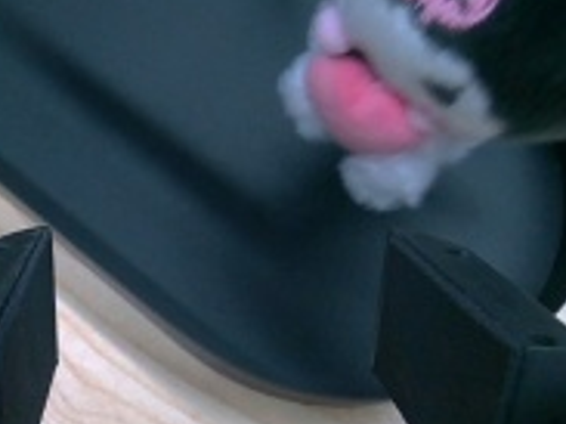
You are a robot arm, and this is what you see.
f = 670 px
The z-distance from the camera to pixel (542, 13) is 12.7 cm.
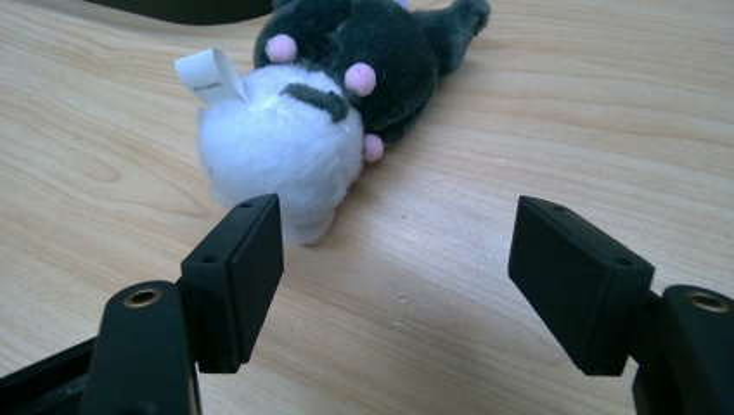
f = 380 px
The z-distance from the camera to pixel (73, 312) is 13.9 cm.
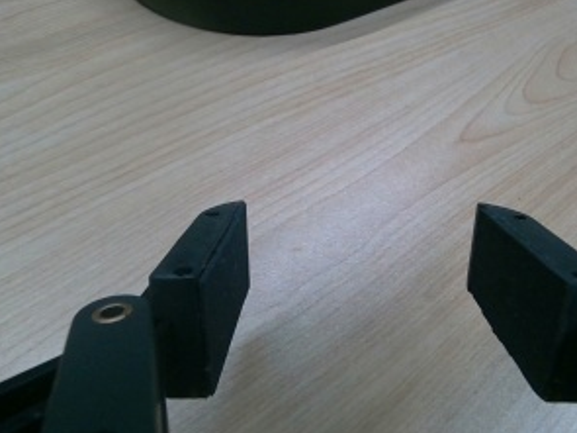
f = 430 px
The z-distance from the camera to pixel (161, 167) is 15.4 cm.
